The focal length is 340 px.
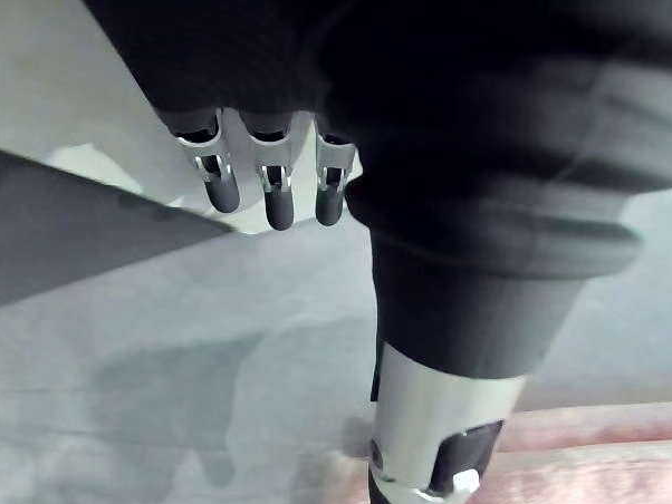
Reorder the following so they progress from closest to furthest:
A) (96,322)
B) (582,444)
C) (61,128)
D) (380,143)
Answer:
(380,143) < (61,128) < (582,444) < (96,322)

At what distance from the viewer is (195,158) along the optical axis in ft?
0.452

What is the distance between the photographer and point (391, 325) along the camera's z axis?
0.223 feet

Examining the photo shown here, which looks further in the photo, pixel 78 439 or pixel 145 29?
pixel 78 439

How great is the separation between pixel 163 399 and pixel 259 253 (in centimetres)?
13.4

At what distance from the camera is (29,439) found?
0.296 metres

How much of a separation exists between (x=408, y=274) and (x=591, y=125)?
0.034m

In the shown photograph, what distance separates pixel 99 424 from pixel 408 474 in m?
0.291

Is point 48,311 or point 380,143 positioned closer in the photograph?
point 380,143

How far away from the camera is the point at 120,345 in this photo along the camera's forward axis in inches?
10.48

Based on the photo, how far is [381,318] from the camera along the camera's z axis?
0.235 feet

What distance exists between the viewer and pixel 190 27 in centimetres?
6.5

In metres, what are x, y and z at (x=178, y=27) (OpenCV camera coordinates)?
(-0.029, -0.042, 0.066)

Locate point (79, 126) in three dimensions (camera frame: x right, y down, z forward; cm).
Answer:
(-9.7, -4.7, 13.4)

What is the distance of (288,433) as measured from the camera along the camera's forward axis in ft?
0.710

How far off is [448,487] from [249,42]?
10.8 cm

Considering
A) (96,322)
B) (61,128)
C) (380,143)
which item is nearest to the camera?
(380,143)

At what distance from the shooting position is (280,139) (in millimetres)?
137

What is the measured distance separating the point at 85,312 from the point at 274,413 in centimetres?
18.3

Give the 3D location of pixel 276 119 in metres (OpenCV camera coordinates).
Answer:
(-0.017, -0.039, 0.102)

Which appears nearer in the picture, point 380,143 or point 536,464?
point 380,143

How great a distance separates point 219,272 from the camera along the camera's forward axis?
0.786ft

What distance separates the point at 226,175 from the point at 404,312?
11.6 cm
